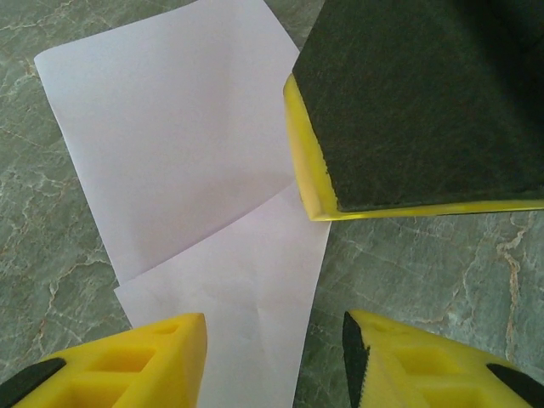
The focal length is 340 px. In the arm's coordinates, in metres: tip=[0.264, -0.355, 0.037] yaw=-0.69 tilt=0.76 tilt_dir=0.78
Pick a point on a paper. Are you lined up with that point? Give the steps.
Paper: at (250, 275)
Where the gripper would land if it went straight down: (267, 325)
Offset right in the image ≈ -0.006 m
Offset up in the image ≈ 0.017 m
Image right, in the arm's axes = (cos(yaw), sin(yaw)) = (cos(-0.69), sin(-0.69)) = (0.771, -0.637)
Image up, in the arm's axes = (-sin(yaw), cos(yaw)) = (0.637, 0.771)
Move = offset right × image right + offset up × image up = -0.006 × (0.771, -0.637) + 0.017 × (0.637, 0.771) = (0.006, 0.017) m
New position = tip + move = (0.264, -0.355) + (0.006, 0.017) = (0.270, -0.338) m
Distance to move = √(0.006² + 0.017²) = 0.018 m
Lined up (within 0.02 m)? 0.018 < 0.02, so yes
